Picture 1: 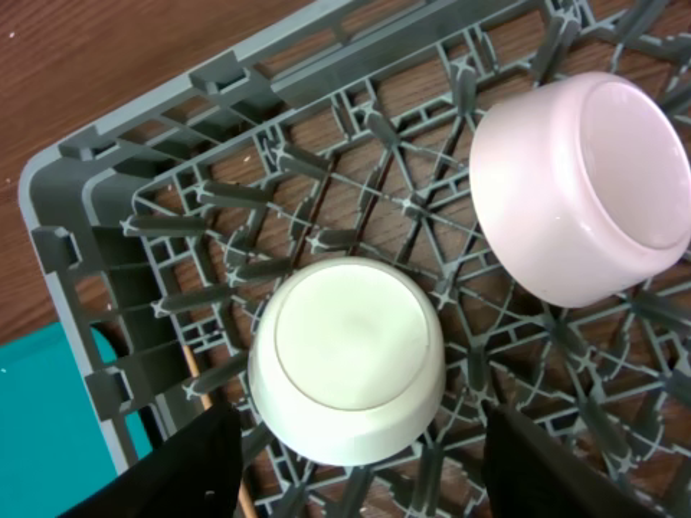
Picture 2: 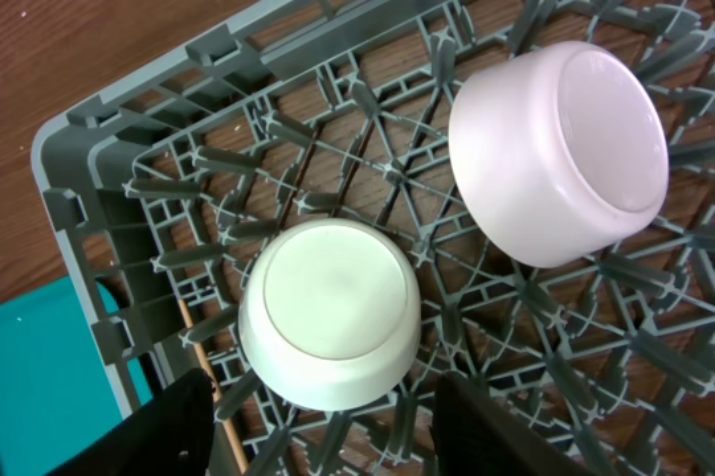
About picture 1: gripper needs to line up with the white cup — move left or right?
Right
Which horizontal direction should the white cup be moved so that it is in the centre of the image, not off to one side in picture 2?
Left
